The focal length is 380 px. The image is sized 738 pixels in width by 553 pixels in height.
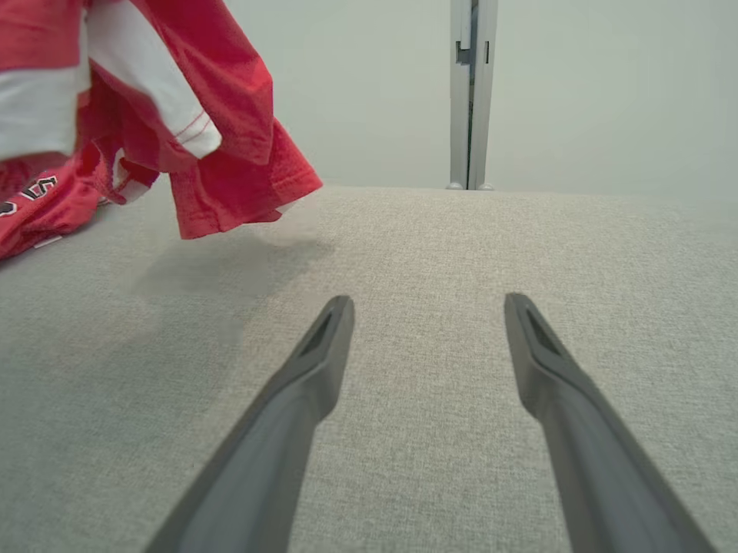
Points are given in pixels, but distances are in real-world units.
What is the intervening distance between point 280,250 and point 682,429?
12.48 inches

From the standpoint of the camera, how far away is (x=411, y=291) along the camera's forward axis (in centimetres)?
28.3

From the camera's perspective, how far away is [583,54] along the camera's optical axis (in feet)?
1.992

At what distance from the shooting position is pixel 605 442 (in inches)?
2.37

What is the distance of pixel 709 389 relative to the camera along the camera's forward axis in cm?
18.9

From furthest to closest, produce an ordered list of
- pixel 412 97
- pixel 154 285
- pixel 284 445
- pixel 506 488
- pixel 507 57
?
pixel 412 97
pixel 507 57
pixel 154 285
pixel 506 488
pixel 284 445

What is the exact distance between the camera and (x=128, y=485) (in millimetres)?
202

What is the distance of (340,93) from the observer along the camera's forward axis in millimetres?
771

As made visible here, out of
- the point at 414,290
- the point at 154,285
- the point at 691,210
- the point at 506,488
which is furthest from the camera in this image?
the point at 691,210

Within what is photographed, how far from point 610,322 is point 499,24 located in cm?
61.4

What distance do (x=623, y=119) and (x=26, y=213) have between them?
34.28 inches

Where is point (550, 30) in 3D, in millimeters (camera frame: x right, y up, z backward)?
(308, 422, -605)

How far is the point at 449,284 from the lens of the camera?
0.286 meters

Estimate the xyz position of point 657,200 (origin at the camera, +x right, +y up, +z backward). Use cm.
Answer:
(32.7, 8.6, -39.1)

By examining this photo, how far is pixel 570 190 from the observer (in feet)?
2.432

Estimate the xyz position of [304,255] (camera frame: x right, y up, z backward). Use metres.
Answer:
(-0.056, 0.018, -0.343)

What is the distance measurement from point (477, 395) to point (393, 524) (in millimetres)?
77

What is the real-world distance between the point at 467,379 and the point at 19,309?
35.9 cm

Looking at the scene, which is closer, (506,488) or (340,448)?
(506,488)

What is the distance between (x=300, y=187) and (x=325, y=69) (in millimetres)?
569

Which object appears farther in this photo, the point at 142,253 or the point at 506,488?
the point at 142,253

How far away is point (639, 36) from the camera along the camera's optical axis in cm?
56.6

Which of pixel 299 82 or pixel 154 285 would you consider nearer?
pixel 154 285
